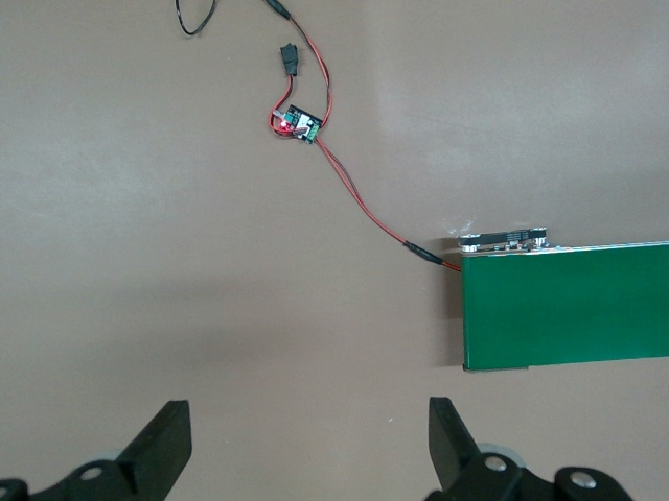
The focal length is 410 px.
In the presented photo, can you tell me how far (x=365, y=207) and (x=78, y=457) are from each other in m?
0.585

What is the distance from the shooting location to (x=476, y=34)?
533 millimetres

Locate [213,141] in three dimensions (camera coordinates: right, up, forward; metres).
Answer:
(-0.171, 0.157, 0.557)

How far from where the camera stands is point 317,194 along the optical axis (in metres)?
0.565

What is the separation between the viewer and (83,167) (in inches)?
22.17

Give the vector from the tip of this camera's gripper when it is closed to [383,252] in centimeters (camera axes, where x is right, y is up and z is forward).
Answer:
(7.4, 6.6, 41.0)

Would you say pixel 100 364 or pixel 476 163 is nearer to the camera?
pixel 476 163

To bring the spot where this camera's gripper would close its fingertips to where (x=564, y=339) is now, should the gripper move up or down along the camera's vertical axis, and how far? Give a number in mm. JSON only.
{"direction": "down", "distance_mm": 46}

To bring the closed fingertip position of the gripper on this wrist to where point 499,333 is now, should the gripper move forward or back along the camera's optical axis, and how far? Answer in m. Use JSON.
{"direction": "forward", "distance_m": 0.352}

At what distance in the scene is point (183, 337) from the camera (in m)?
0.594

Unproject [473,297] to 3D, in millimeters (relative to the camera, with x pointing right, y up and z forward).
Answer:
(171, -55, 513)

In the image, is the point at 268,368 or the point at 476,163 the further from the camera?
the point at 268,368

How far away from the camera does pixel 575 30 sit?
0.530 metres

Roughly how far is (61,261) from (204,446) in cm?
34.7

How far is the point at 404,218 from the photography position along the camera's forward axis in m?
0.568

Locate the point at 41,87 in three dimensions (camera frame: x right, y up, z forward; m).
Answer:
(-0.405, 0.230, 0.549)

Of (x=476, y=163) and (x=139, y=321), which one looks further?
(x=139, y=321)

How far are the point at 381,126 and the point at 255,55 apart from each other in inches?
7.61

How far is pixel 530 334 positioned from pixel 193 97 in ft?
1.786

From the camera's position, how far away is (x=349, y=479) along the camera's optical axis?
62.2 cm

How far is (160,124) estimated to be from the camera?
0.554 meters

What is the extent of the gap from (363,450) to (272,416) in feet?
0.485

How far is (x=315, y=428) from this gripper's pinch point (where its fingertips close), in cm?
49.0

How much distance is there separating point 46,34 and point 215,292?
16.25 inches

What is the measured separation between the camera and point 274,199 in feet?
1.858
